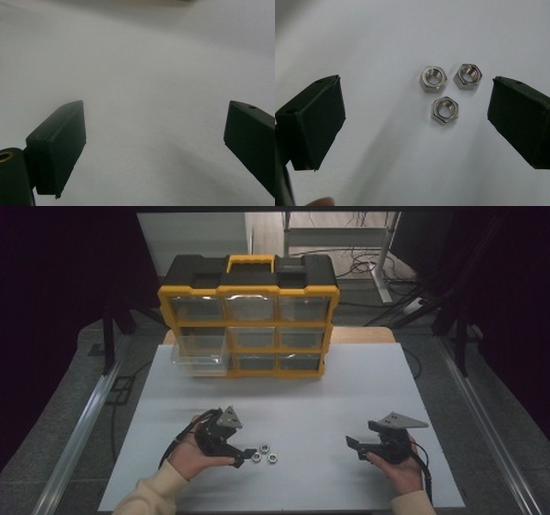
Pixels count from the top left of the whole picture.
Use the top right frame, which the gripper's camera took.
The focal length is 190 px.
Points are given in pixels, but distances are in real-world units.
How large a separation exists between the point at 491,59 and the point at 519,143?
0.121 meters

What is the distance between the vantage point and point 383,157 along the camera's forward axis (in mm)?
150

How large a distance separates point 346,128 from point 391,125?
0.037 m

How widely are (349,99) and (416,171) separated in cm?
8.4

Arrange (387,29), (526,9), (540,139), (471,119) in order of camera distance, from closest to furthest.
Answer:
(540,139), (471,119), (387,29), (526,9)

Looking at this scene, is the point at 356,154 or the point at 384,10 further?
the point at 384,10

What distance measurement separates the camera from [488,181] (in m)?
0.152

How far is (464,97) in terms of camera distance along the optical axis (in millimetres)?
171

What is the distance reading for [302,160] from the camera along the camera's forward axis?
0.238 ft

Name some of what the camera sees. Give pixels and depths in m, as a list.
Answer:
- nuts [445, 110]: 0.166 m

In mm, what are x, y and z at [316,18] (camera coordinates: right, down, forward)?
(-97, -86, 185)

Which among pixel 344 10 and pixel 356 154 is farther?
pixel 344 10

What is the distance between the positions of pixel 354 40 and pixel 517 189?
0.195 metres

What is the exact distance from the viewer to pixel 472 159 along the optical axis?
0.512 ft

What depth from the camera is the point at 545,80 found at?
18.4cm

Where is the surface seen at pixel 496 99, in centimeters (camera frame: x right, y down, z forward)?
(4.4, -0.2, 9.9)

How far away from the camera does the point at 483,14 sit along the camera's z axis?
0.201 m

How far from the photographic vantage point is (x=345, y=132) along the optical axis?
0.153 meters
